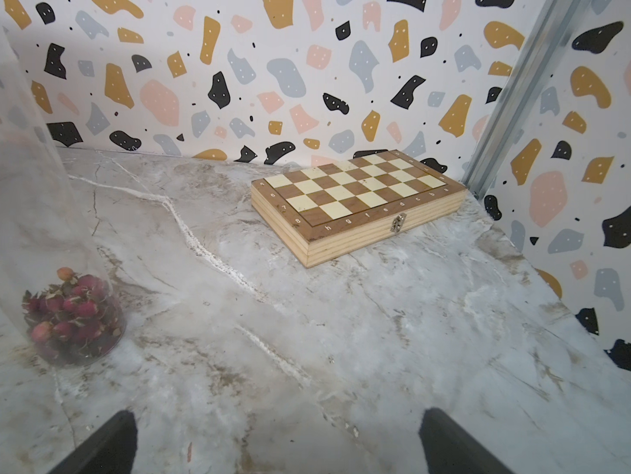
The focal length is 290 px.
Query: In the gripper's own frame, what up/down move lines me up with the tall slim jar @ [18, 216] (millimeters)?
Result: Up 46 mm.
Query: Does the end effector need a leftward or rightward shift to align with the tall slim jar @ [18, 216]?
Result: Left.
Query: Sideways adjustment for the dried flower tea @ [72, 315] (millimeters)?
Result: Left 126 mm.
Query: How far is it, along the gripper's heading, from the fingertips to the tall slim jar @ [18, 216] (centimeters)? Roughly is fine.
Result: 6 cm.
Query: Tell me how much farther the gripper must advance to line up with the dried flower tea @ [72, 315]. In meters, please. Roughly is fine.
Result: 0.08 m.
